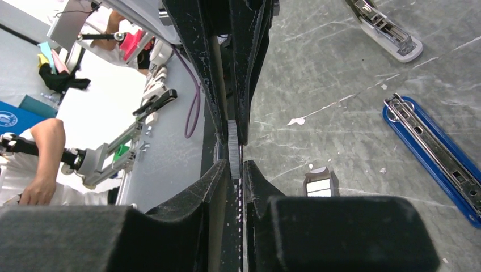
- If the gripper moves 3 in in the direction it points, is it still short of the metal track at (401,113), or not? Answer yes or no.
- Yes.
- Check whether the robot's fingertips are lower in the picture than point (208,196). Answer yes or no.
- No.
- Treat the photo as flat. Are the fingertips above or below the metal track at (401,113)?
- Below.
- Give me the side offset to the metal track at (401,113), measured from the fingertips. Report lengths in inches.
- Right: 7.0 in.
